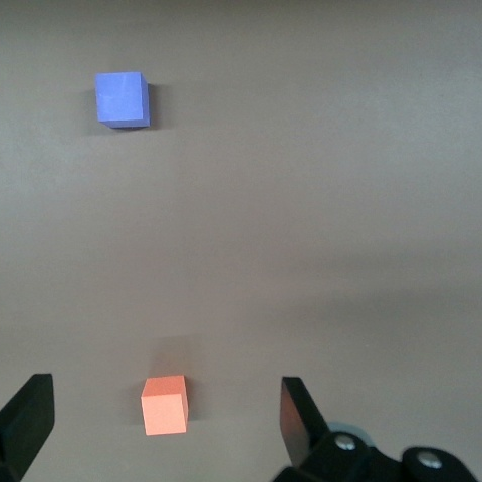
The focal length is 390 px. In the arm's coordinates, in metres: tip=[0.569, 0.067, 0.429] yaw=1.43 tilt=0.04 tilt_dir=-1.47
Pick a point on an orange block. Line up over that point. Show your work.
Orange block: pixel (164, 404)
Spot straight below the gripper: (197, 246)
Offset right in the image ≈ -0.049 m
Offset up in the image ≈ -0.229 m
Image right, in the arm's axes = (cos(yaw), sin(yaw)) = (cos(1.43), sin(1.43)) = (0.140, 0.990)
Image up, in the arm's axes = (-sin(yaw), cos(yaw)) = (-0.990, 0.140)
Move = offset right × image right + offset up × image up = -0.049 × (0.140, 0.990) + (-0.229) × (-0.990, 0.140) = (0.220, -0.081) m
New position = tip + move = (0.569, 0.067) + (0.220, -0.081) = (0.789, -0.014) m
Length of the move = √(0.220² + (-0.081)²) = 0.234 m
Already lined up (within 0.02 m)? 0.234 ≥ 0.02, so no
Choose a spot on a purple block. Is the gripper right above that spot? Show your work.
Purple block: pixel (119, 99)
Spot straight below the gripper: (197, 246)
Offset right in the image ≈ -0.097 m
Offset up in the image ≈ 0.201 m
Image right, in the arm's axes = (cos(yaw), sin(yaw)) = (cos(1.43), sin(1.43)) = (0.140, 0.990)
Image up, in the arm's axes = (-sin(yaw), cos(yaw)) = (-0.990, 0.140)
Move = offset right × image right + offset up × image up = -0.097 × (0.140, 0.990) + 0.201 × (-0.990, 0.140) = (-0.213, -0.068) m
New position = tip + move = (0.569, 0.067) + (-0.213, -0.068) = (0.356, -0.001) m
Length of the move = √((-0.213)² + (-0.068)²) = 0.224 m
Lined up (within 0.02 m)? 0.224 ≥ 0.02, so no
